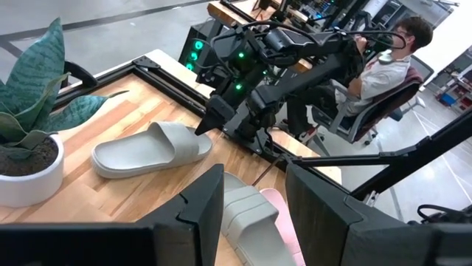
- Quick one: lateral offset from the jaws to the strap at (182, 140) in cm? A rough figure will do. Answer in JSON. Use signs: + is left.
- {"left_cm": 13}
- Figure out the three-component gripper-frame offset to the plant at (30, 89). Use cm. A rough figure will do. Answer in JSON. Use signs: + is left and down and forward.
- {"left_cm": 28, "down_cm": -1, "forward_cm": 21}
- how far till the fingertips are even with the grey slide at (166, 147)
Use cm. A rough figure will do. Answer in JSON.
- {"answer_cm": 38}
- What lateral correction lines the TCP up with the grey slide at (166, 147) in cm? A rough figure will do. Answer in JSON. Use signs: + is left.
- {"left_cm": 17}
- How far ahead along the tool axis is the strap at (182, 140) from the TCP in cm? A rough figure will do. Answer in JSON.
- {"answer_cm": 37}
